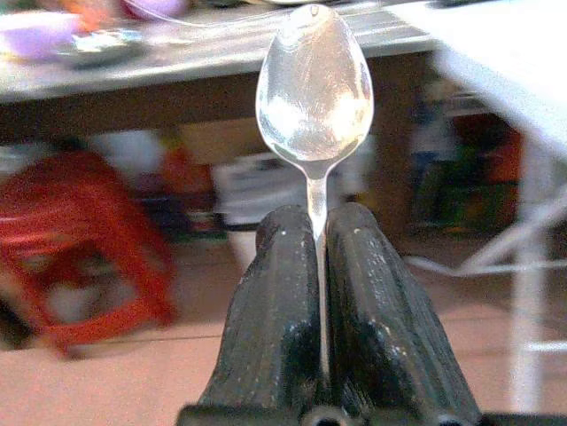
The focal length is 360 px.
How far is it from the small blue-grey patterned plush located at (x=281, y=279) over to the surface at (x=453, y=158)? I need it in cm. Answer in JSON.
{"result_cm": null}
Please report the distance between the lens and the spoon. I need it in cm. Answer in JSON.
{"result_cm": 11.5}
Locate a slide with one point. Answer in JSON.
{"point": null}
